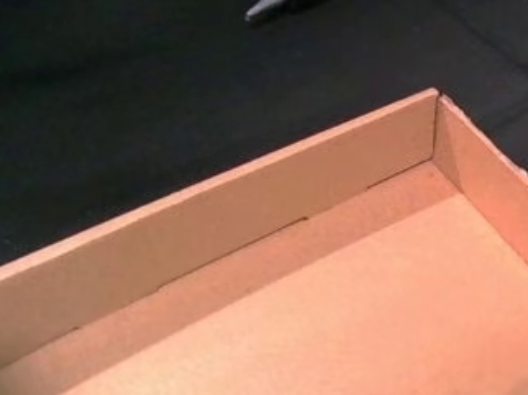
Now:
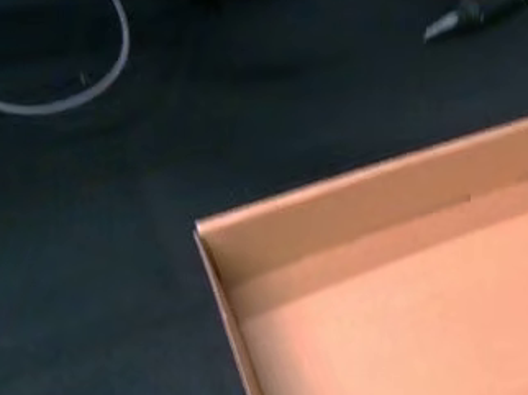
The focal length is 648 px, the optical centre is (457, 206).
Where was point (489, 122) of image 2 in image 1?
[330, 116]
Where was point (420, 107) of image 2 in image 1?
[243, 105]
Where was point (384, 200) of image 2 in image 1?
[185, 238]
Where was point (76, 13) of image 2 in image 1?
out of view
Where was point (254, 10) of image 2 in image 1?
out of view
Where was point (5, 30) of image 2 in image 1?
out of view
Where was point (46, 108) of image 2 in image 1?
out of view
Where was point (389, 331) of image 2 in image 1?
out of view
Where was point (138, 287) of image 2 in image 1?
out of view
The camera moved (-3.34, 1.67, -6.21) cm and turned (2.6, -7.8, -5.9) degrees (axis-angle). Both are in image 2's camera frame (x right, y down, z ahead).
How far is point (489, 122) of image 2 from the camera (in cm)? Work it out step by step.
In image 1: (330, 116)
Lens distortion: small
Corrected for the turn = (330, 116) rotated by (-2.6, 7.8, 5.9) degrees = (428, 139)
Shift in x = 428 - 489 = -61 px
Pixels from centre = 428 - 457 = -29 px
Depth = (focal length * move right - pixels from centre * move ahead) / shift = (648 * (-3.34) - (-29) * (-6.21)) / (-61) = (-2164.32 - 180.09) / (-61) = -2344.41 / (-61) = 38.4 cm
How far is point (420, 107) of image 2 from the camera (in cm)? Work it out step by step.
In image 1: (243, 105)
Lens distortion: small
Corrected for the turn = (243, 105) rotated by (-2.6, 7.8, 5.9) degrees = (348, 122)
Shift in x = 348 - 420 = -72 px
Pixels from centre = 348 - 457 = -109 px
Depth = (focal length * move right - pixels from centre * move ahead) / shift = (648 * (-3.34) - (-109) * (-6.21)) / (-72) = (-2164.32 - 676.89) / (-72) = -2841.21 / (-72) = 39.5 cm
